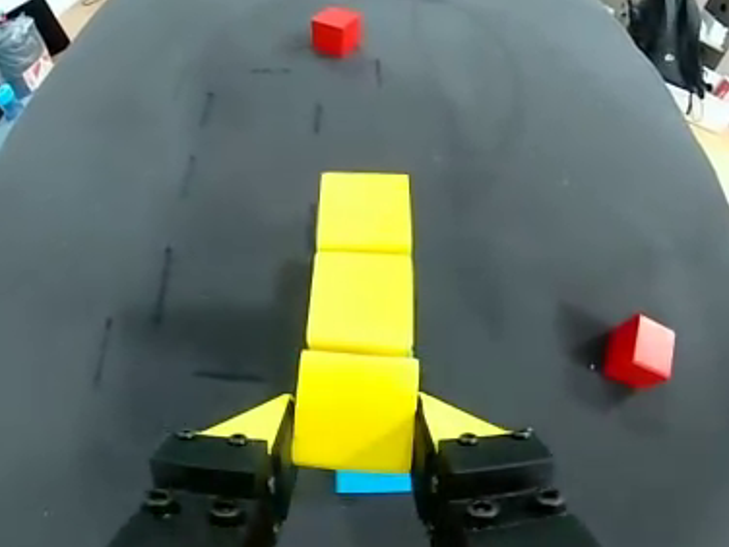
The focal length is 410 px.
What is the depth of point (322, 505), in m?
0.164
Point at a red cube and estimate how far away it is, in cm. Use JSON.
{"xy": [640, 344], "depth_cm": 17.4}
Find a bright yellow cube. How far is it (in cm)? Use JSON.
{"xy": [361, 305], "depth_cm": 11.7}
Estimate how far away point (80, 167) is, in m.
0.256
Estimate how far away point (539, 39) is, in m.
0.354
